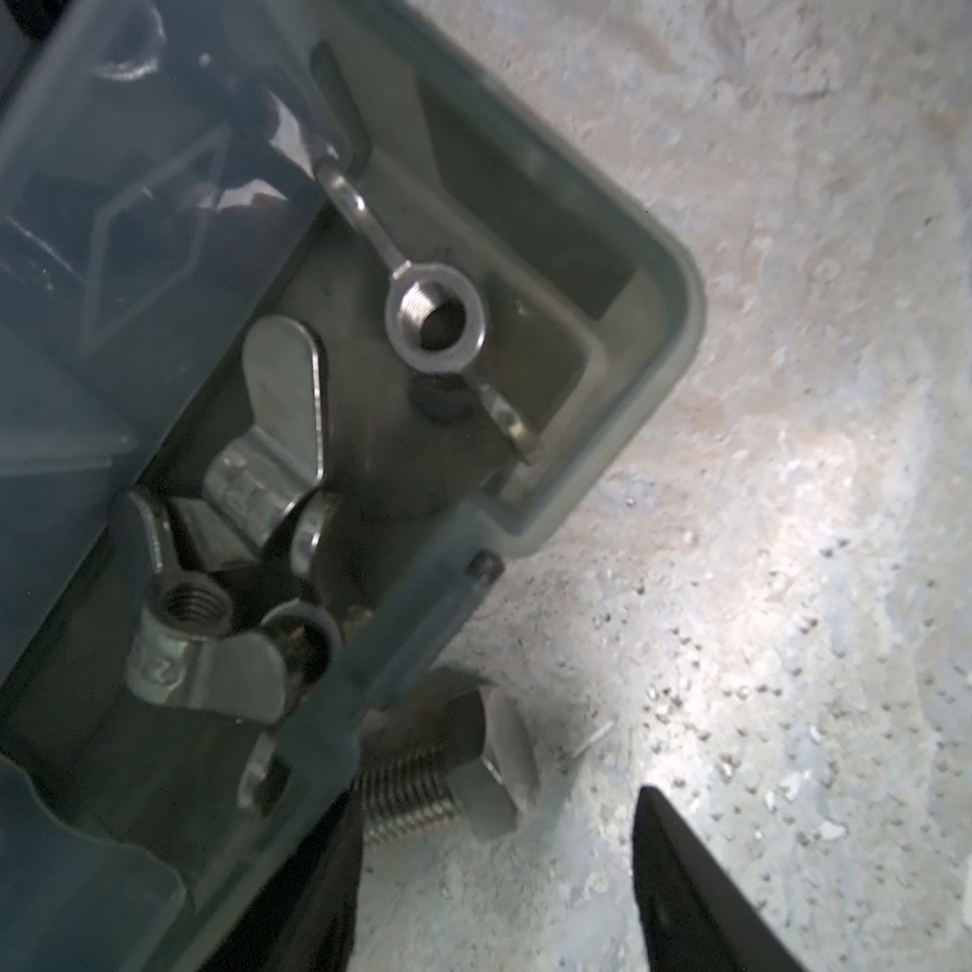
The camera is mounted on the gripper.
**How big is the sideways gap from the hand to the grey case located at (675, 337), and which way?**
Right by 0.8 inches

**Find the gripper-frame vertical offset from the pointing axis to the grey case located at (675, 337).**
Up by 3.0 inches

